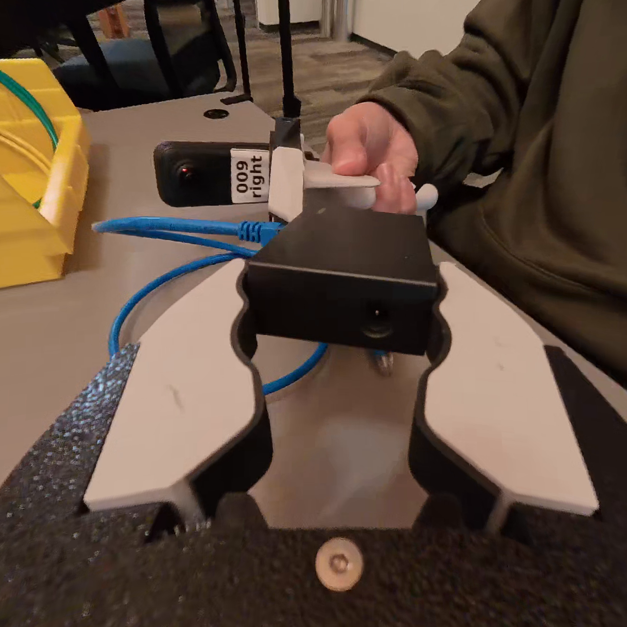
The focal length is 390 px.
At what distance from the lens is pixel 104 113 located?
54.4 centimetres

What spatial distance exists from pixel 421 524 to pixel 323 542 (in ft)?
0.048

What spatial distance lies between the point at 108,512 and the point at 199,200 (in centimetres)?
26.6

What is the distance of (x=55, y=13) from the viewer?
0.496 metres

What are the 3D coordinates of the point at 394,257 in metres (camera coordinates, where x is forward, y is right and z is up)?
(0.119, 0.026, 0.018)

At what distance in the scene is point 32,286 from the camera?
1.058ft

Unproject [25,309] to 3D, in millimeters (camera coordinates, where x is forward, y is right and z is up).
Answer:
(308, -212, 5)

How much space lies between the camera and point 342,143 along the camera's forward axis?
22.4cm

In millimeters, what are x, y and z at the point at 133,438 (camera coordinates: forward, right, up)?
(72, -31, -22)

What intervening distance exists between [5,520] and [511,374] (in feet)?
0.294

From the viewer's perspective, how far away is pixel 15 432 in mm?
244

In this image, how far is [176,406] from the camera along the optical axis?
77 mm

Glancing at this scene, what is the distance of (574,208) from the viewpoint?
11.16 inches

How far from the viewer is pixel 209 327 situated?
0.097 meters

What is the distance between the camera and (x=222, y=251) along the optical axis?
13.71 inches

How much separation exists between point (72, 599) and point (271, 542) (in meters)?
0.025
